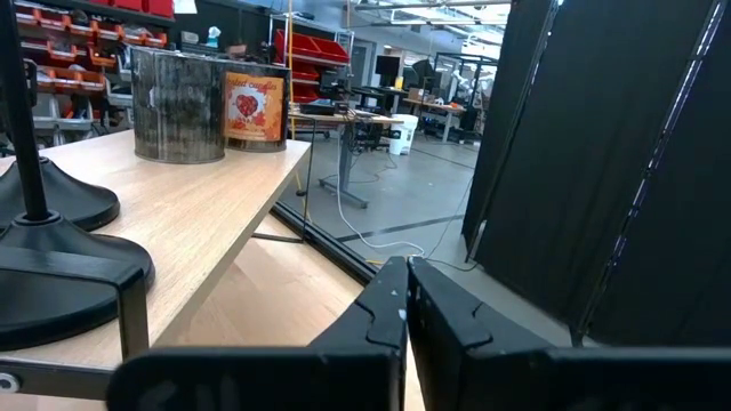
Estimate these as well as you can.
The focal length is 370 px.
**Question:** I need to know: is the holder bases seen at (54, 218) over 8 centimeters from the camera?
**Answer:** yes

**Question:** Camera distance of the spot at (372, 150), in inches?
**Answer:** 208.3 inches

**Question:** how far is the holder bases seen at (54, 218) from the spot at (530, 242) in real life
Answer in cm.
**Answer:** 226.4 centimeters

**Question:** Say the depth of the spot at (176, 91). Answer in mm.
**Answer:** 298 millimeters

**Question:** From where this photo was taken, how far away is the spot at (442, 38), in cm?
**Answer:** 548.4 centimeters

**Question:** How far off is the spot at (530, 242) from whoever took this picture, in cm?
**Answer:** 212.4 centimeters

